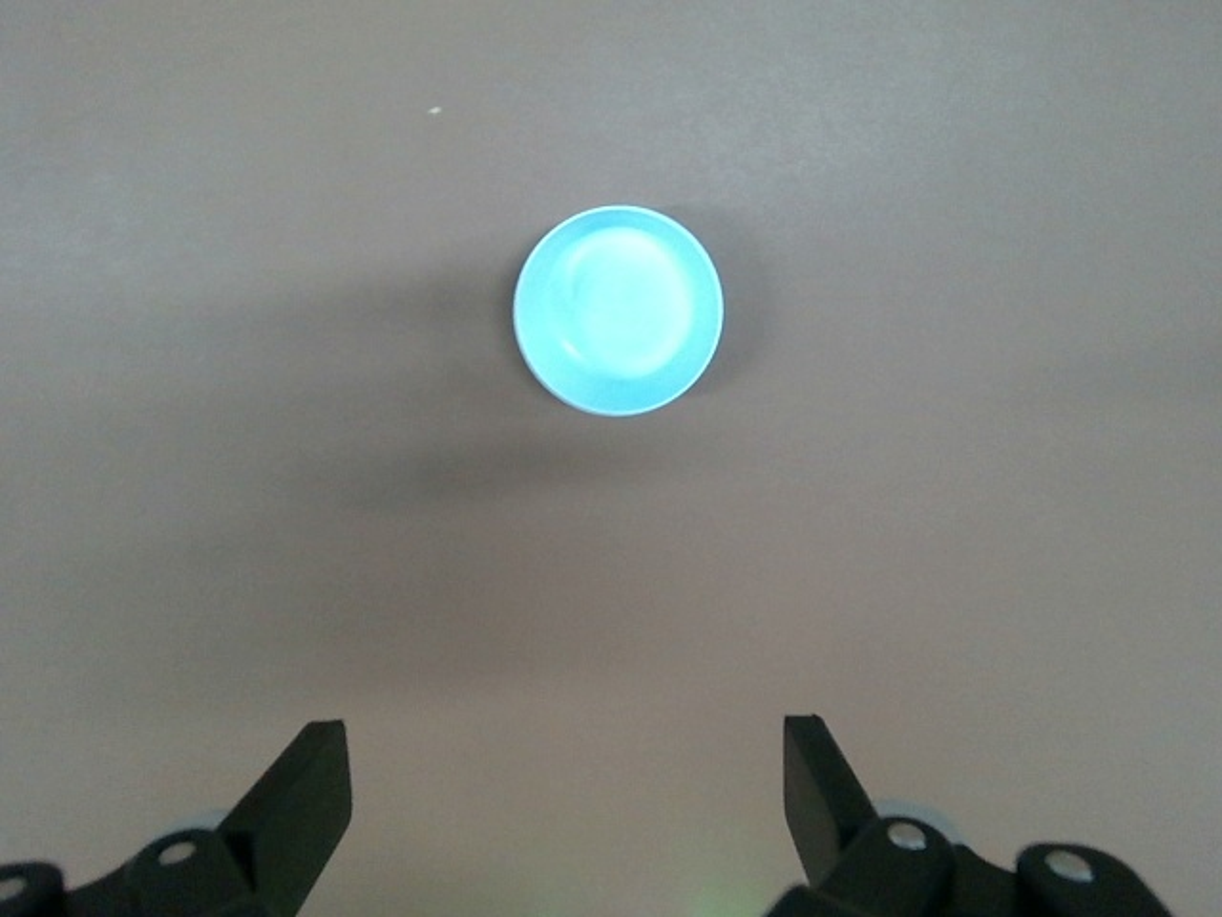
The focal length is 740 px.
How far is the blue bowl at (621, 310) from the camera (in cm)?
43.0
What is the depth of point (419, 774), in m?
0.585
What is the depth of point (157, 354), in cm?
48.1
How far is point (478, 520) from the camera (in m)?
0.514
